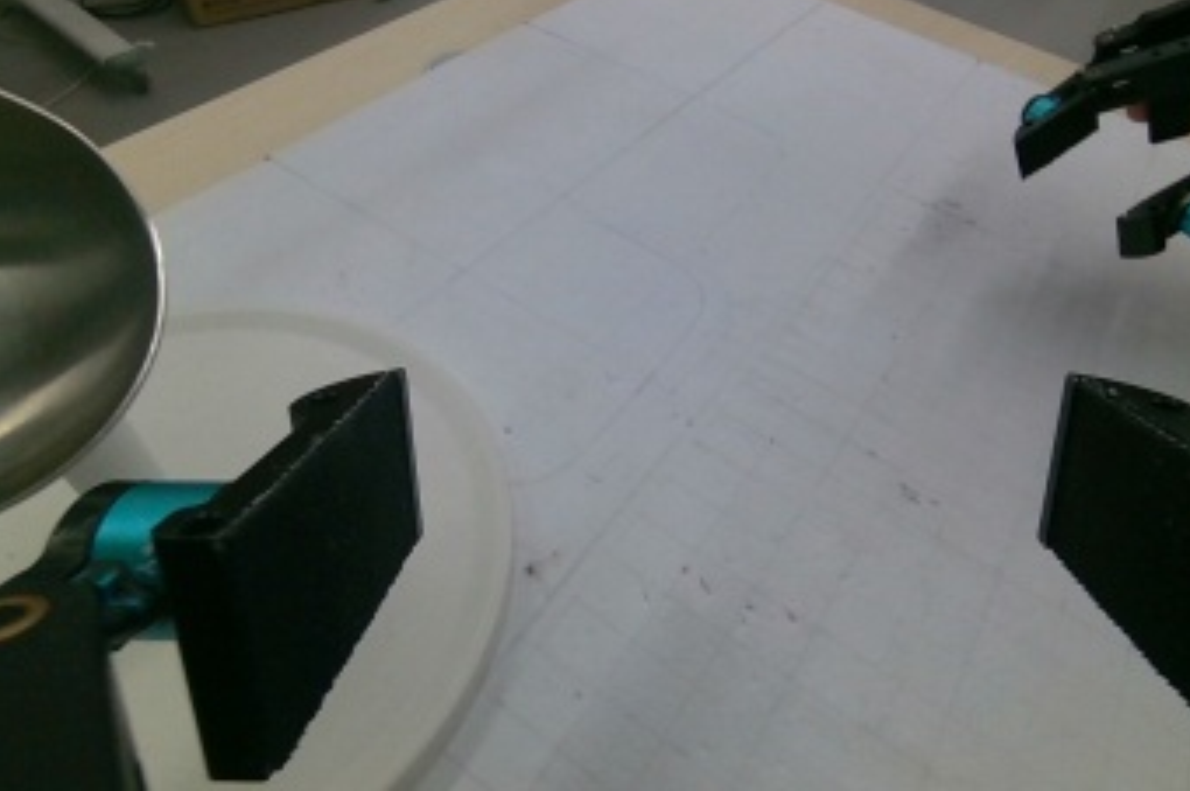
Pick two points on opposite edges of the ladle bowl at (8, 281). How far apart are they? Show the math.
Actual size ≈ 6.8 cm
Opposite edges: (38, 110), (38, 488)
Size in the image = 488 - 110 = 378 px
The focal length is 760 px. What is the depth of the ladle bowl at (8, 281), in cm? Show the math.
Distance from the camera = focal length · actual size / size in the image = 760 · 6.8 / 378 = 13.7 cm
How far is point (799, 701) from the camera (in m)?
0.238
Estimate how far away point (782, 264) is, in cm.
37.5
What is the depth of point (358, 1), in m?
1.806
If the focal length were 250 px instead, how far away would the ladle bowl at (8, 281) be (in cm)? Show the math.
Distance from the camera = focal length · actual size / size in the image = 250 · 6.8 / 378 = 4.5 cm
